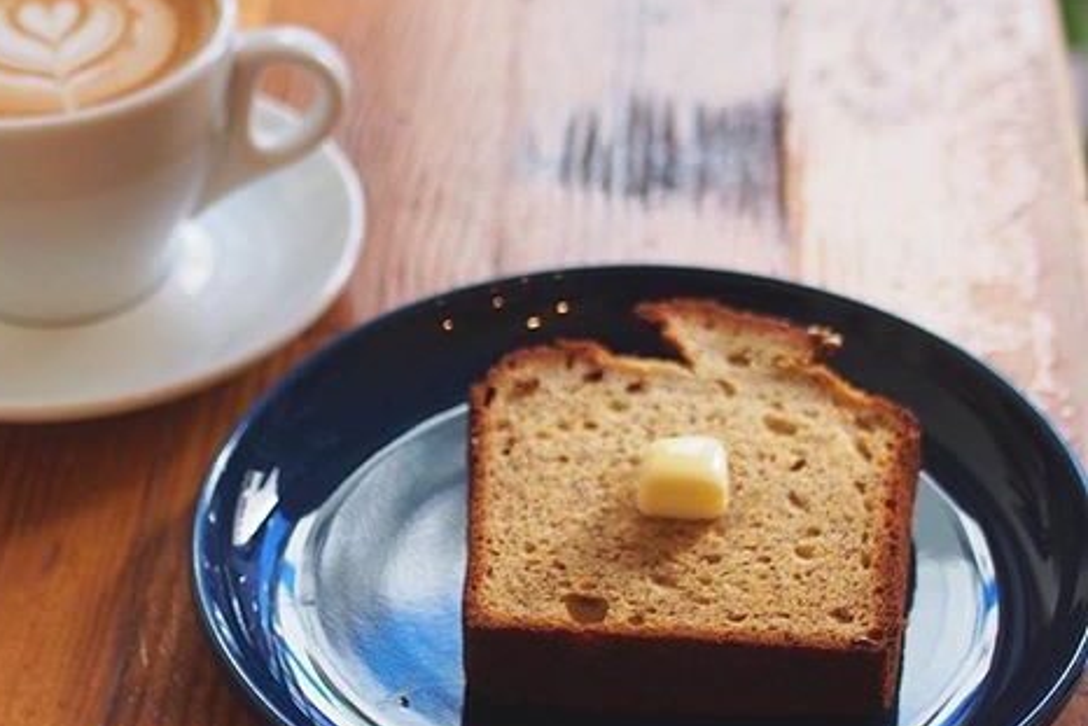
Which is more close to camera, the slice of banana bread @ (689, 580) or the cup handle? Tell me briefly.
Pretty sure it's the slice of banana bread.
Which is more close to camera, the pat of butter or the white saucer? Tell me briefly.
Pretty sure it's the pat of butter.
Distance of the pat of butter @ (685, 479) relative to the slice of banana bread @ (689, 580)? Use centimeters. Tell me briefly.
They're about 2.4 cm apart.
